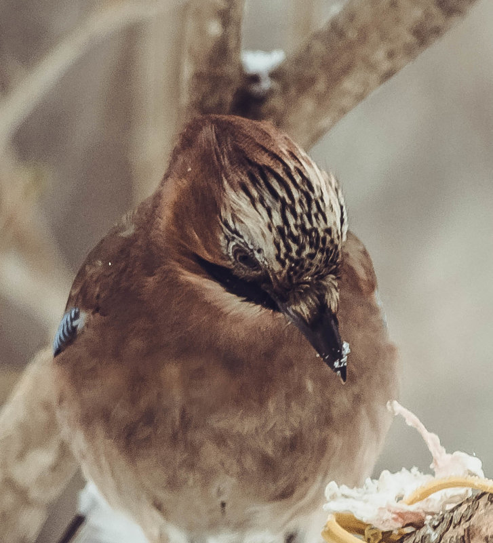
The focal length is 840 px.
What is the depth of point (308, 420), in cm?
24.2
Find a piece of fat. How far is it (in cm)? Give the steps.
Position in the image: (402, 484)
Opposite edges: (329, 512), (475, 457)
Apparent span = √((475 − 329)² + (512 − 457)²) = 156 px
True span ≈ 4.3 cm
Depth = focal length × true span ÷ apparent span = 840 × 4.3 ÷ 156 = 23.2 cm
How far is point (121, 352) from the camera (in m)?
0.242
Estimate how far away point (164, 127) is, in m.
0.248
